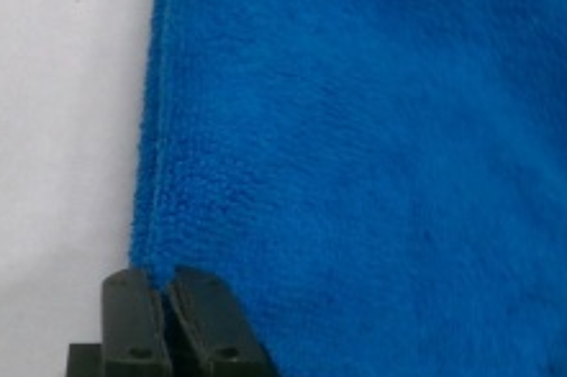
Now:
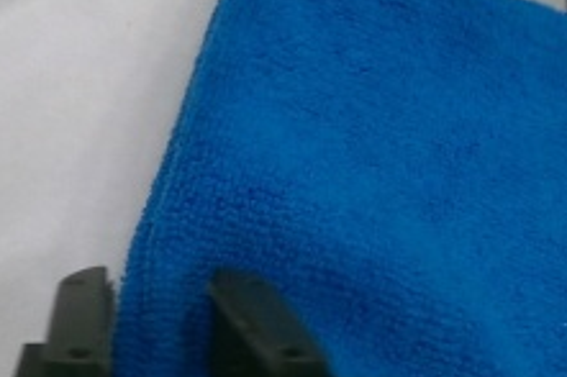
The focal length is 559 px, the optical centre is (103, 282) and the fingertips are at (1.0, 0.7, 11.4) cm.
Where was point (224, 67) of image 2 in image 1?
[188, 58]
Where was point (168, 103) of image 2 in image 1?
[131, 94]
